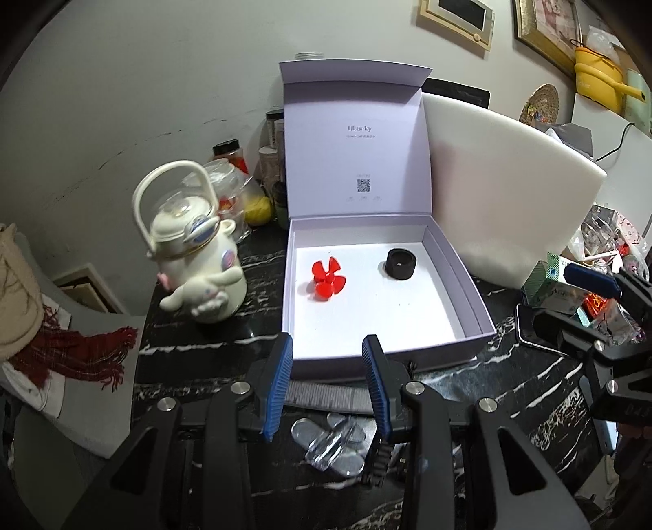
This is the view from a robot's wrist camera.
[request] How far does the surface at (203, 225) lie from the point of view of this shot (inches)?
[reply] The surface at (203, 225) sits about 8.2 inches away.
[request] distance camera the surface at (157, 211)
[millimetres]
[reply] The surface at (157, 211) sits about 216 millimetres away.
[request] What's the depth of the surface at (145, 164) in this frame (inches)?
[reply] About 17.3 inches from the camera.
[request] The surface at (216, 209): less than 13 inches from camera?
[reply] Yes.
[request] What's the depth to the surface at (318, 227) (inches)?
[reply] Depth: 14.8 inches.
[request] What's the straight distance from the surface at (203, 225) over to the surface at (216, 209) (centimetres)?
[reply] About 5.6 centimetres apart.
